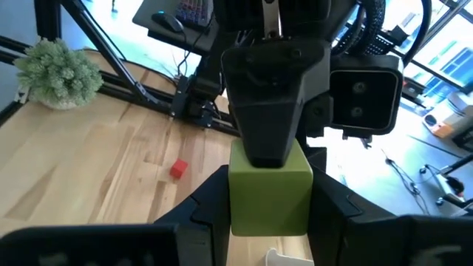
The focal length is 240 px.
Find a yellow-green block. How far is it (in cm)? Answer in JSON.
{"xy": [270, 191], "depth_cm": 8.6}
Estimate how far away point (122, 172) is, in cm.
52.0
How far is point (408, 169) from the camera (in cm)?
316.5
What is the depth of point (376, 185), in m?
2.558
